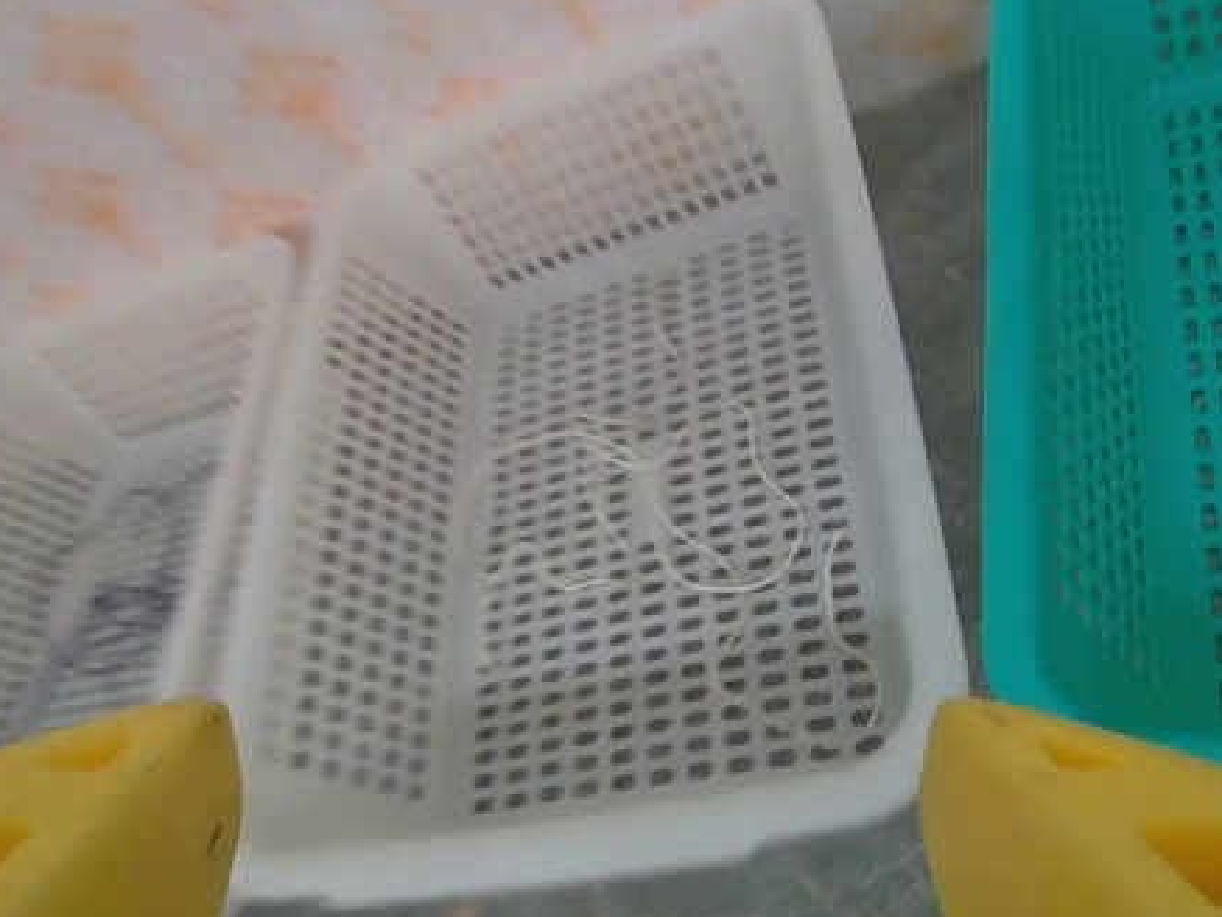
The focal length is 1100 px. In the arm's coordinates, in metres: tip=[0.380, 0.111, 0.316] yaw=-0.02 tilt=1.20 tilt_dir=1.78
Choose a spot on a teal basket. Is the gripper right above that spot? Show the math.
Teal basket: at (1220, 535)
Spot straight below the gripper: below the picture
Gap right in the picture ≈ 0.072 m
Gap up in the picture ≈ 0.144 m
Picture right, in the arm's axes = (cos(yaw), sin(yaw)) = (cos(-0.02), sin(-0.02)) = (1.000, -0.020)
Picture up, in the arm's axes = (-sin(yaw), cos(yaw)) = (0.020, 1.000)
Move = gap right × picture right + gap up × picture up = 0.072 × (1.000, -0.020) + 0.144 × (0.020, 1.000) = (0.075, 0.143) m
Target = tip + move = (0.380, 0.111) + (0.075, 0.143) = (0.455, 0.254) m
Distance to move = √(0.075² + 0.143²) = 0.161 m
Lined up (within 0.02 m)? 0.161 ≥ 0.02, so no
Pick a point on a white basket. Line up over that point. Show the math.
White basket: at (457, 725)
Spot straight below the gripper: below the picture
Gap right in the picture ≈ -0.224 m
Gap up in the picture ≈ 0.132 m
Picture right, in the arm's axes = (cos(yaw), sin(yaw)) = (cos(-0.02), sin(-0.02)) = (1.000, -0.020)
Picture up, in the arm's axes = (-sin(yaw), cos(yaw)) = (0.020, 1.000)
Move = gap right × picture right + gap up × picture up = -0.224 × (1.000, -0.020) + 0.132 × (0.020, 1.000) = (-0.221, 0.136) m
Target = tip + move = (0.380, 0.111) + (-0.221, 0.136) = (0.159, 0.247) m
Distance to move = √((-0.221)² + 0.136²) = 0.259 m
Lined up before the move (within 0.02 m)? 0.259 ≥ 0.02, so no
